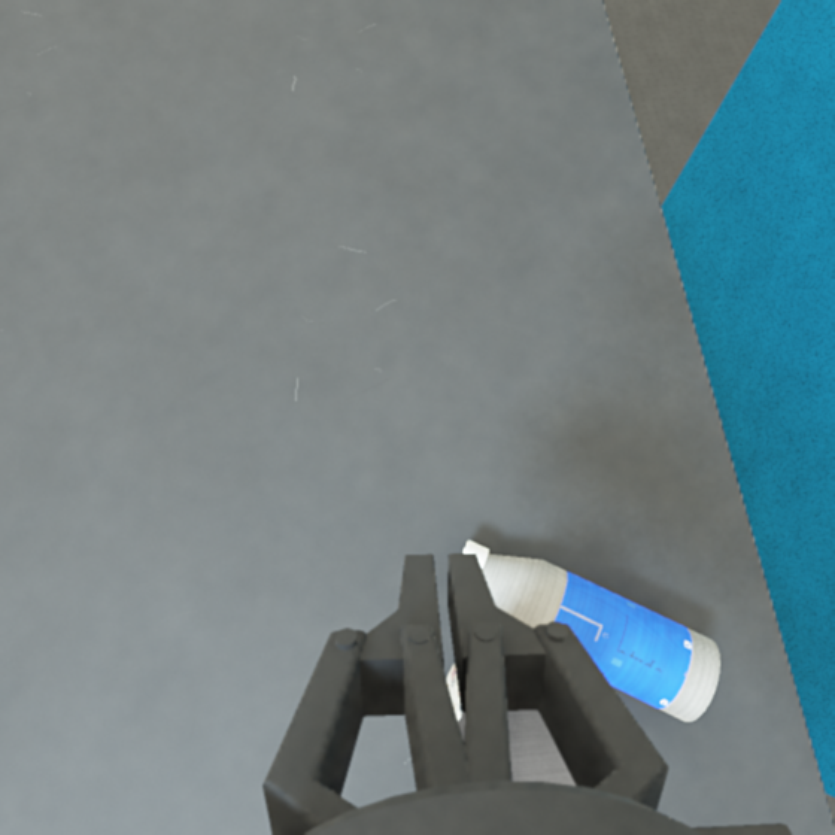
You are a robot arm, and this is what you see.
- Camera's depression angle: 71 deg
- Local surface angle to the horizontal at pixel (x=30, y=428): 0 deg
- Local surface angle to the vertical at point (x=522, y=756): 90 deg
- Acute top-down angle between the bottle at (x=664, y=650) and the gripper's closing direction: 27 deg
